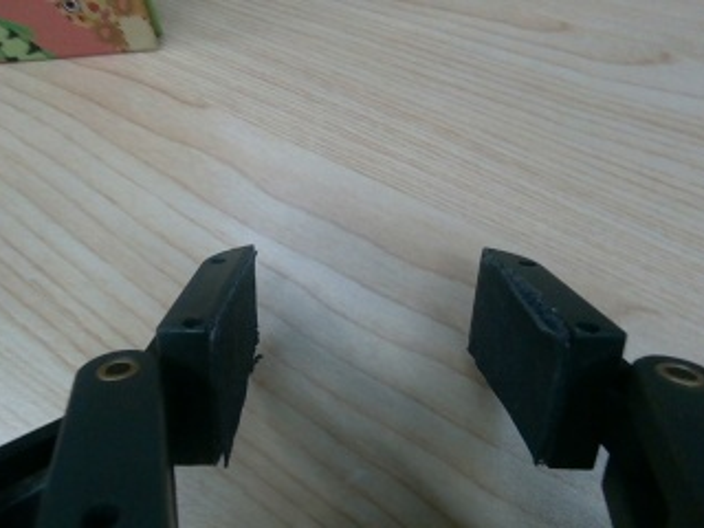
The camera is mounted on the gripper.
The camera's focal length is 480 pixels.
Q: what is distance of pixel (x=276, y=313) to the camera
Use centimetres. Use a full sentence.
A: Pixel (x=276, y=313) lies at roughly 12 centimetres from the camera.
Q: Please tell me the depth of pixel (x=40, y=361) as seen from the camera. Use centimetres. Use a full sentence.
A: Pixel (x=40, y=361) sits 11 centimetres from the camera.
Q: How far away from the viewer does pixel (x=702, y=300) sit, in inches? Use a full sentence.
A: The z-distance from the camera to pixel (x=702, y=300) is 5 inches.
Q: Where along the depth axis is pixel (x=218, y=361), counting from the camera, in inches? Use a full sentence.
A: The range from the camera to pixel (x=218, y=361) is 3 inches.
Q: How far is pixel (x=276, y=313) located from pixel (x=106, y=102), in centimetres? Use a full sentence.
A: Pixel (x=106, y=102) lies at a distance from pixel (x=276, y=313) of about 10 centimetres.
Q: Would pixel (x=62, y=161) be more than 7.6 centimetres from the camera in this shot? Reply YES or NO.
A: YES
